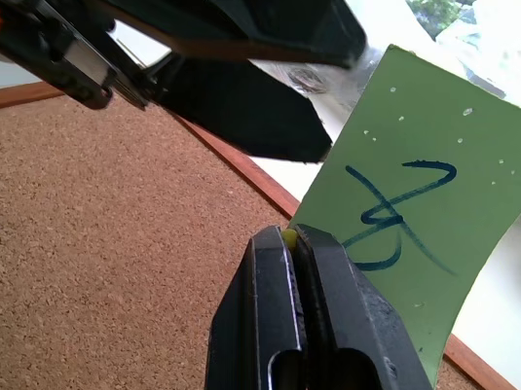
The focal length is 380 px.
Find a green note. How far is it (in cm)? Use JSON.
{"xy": [435, 164], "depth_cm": 10.7}
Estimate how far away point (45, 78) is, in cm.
11.0
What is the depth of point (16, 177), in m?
0.222
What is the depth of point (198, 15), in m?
0.082
